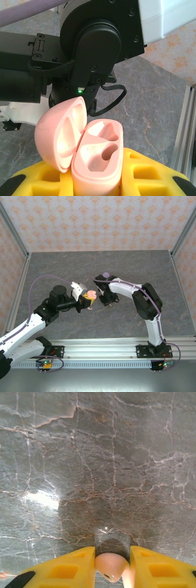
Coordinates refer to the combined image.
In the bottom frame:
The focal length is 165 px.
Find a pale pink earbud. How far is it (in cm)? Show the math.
Pixel: (109, 563)
Edges: (110, 581), (123, 557)
Apparent size = √((123 − 110)² + (581 − 557)²) = 27 px
True size ≈ 1.5 cm
Depth = focal length × true size ÷ apparent size = 165 × 1.5 ÷ 27 = 9.2 cm
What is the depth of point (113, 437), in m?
0.068
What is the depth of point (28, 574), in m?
0.061
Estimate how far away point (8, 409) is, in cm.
6.3
